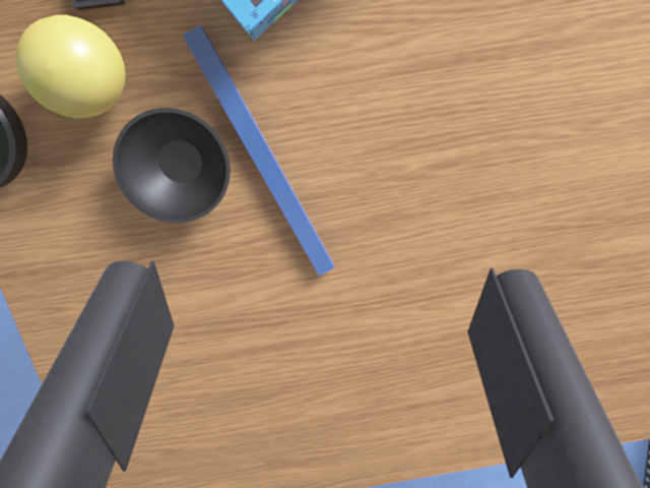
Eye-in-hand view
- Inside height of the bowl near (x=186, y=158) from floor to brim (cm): 2.7 cm
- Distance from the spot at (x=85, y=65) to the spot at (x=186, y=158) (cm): 10.0 cm
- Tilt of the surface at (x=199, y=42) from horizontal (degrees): 0 deg
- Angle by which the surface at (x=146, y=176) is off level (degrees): 43 deg
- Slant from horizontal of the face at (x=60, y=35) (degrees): 38 deg
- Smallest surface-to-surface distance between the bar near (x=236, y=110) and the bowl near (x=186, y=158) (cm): 1.8 cm
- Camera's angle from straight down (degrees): 20 deg
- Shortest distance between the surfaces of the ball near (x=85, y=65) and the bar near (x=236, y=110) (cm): 4.6 cm
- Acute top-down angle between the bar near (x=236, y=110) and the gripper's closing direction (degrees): 62 deg
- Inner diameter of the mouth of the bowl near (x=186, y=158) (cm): 8.2 cm
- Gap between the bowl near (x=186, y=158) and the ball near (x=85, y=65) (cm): 1.5 cm
